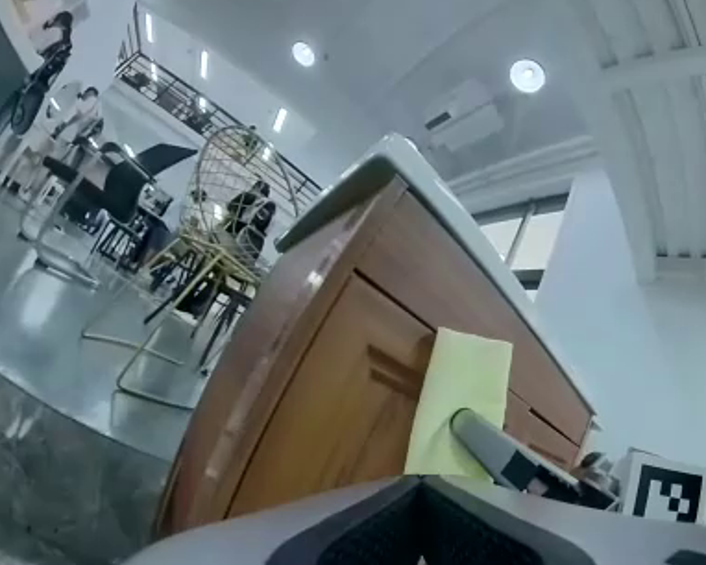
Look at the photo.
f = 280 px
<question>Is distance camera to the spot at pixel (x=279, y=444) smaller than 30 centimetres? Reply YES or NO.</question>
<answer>YES</answer>
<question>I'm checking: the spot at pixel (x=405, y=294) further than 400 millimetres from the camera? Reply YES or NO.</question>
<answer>NO</answer>
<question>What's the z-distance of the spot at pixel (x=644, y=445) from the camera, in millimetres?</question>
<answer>About 1130 millimetres</answer>
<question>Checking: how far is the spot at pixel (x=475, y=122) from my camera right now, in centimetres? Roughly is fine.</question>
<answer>About 453 centimetres</answer>
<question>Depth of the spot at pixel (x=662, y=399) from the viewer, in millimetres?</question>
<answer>About 1200 millimetres</answer>
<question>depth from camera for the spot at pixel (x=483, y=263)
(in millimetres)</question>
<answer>About 219 millimetres</answer>
